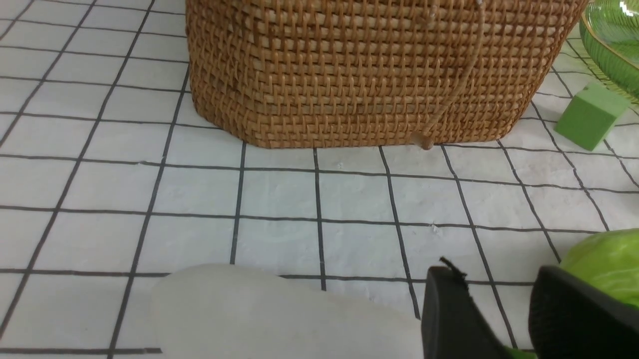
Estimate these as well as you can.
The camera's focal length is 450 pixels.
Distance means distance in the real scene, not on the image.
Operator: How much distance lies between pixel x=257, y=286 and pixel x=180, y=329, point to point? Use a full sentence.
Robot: In the real scene, pixel x=257, y=286 and pixel x=180, y=329 are separated by 4 cm, point to point.
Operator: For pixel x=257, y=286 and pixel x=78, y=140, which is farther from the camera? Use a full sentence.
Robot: Between pixel x=257, y=286 and pixel x=78, y=140, the greater distance from the camera belongs to pixel x=78, y=140.
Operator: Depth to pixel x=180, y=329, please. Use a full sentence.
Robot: Relative to the camera, pixel x=180, y=329 sits at a depth of 21 cm.
